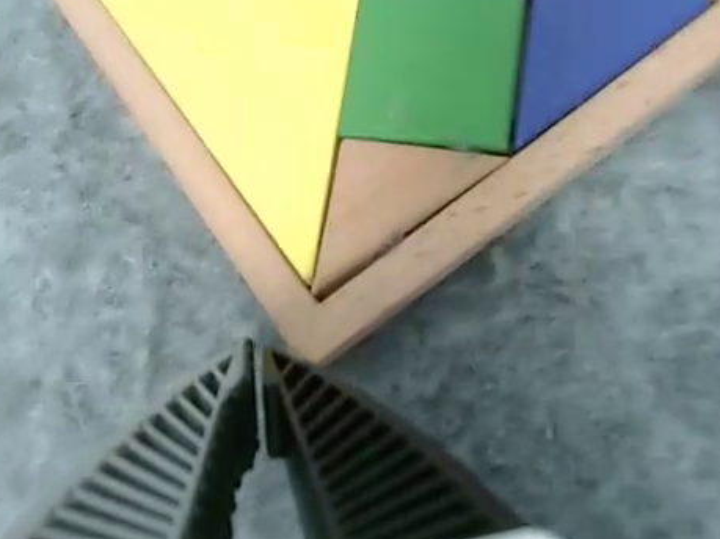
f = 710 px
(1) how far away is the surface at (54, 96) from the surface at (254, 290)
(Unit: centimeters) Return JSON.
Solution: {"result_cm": 8.1}
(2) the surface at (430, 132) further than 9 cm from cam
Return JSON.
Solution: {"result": true}
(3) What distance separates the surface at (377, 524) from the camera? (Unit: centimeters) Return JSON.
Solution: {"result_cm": 8.5}
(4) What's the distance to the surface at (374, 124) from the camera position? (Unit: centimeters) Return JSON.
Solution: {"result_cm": 15.1}
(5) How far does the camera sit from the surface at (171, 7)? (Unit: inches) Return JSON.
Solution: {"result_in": 6.6}
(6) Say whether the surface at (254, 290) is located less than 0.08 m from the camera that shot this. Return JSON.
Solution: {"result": false}
